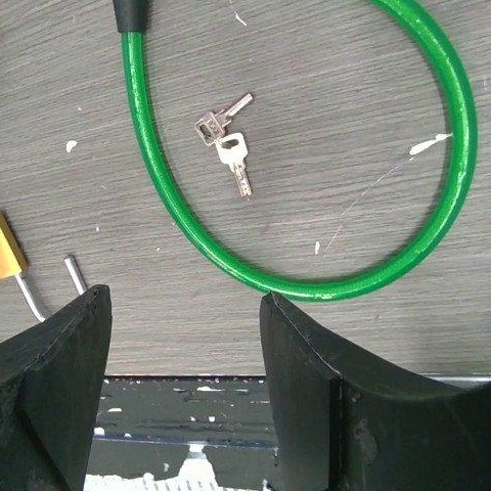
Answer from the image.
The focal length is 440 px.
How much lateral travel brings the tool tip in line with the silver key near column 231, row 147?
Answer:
0.026 m right
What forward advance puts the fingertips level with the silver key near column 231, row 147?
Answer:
Approximately 0.141 m
